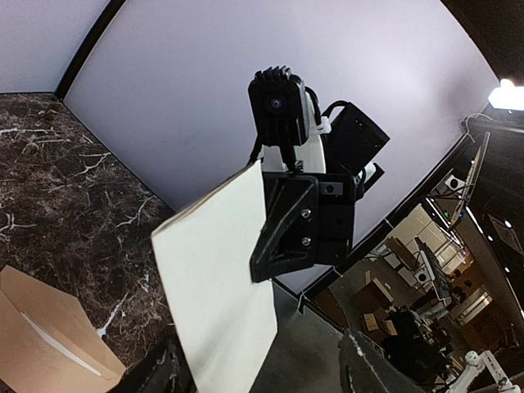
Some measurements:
Q: Which way should the thin white strip at (42, 333) slide to reach the nearer side edge of the photo, left or right?
A: Left
Q: Is the envelope at (53, 352) in the direction the gripper goes when it moves left in the camera image?
A: Yes
Q: Turn this picture through a full turn: is the thin white strip at (42, 333) then on the left or right of it?
A: Left
